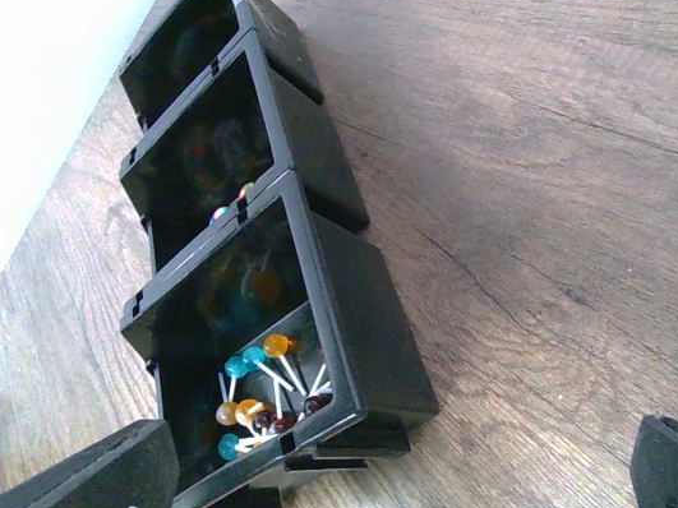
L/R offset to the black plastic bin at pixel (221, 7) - 14 cm to the left
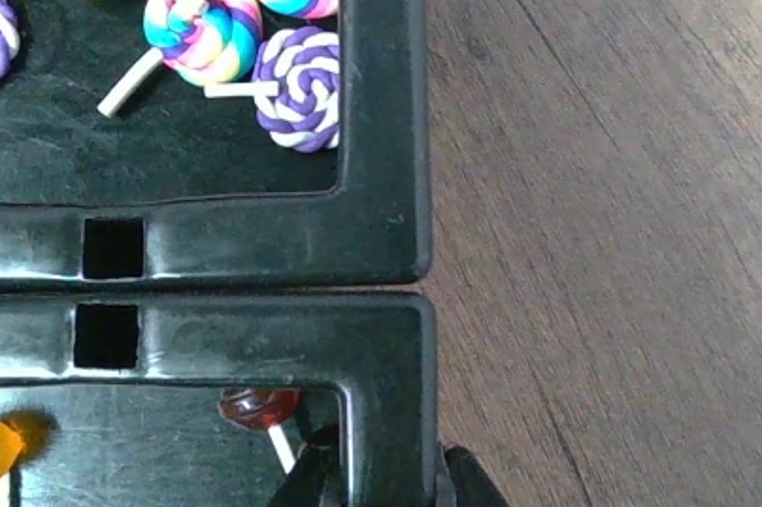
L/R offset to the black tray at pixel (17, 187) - 8 cm to the left
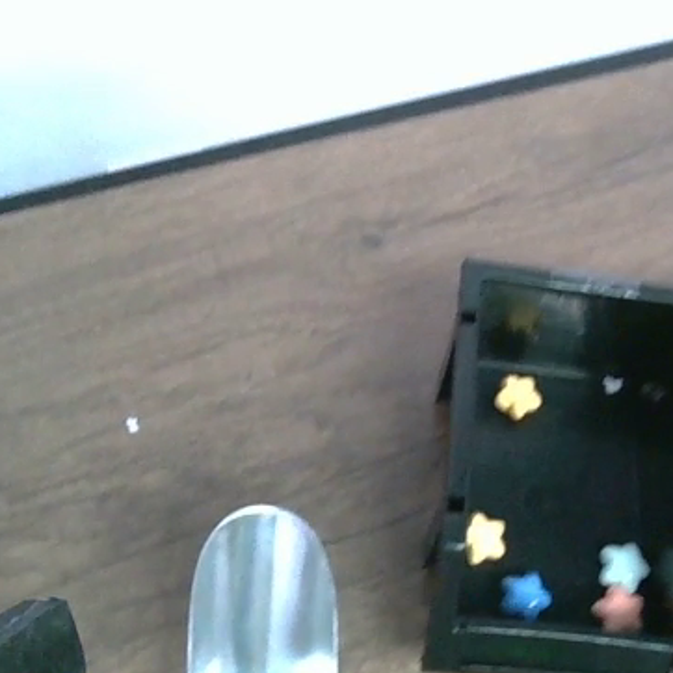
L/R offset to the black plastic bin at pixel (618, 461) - 11 cm to the right
